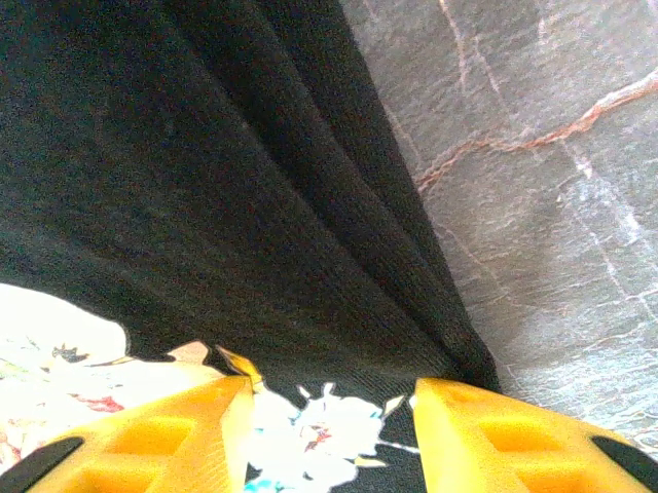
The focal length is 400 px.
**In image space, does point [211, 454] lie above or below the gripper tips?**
Below

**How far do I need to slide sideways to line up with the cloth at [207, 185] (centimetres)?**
Left 2 cm

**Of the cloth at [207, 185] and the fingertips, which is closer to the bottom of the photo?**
The fingertips

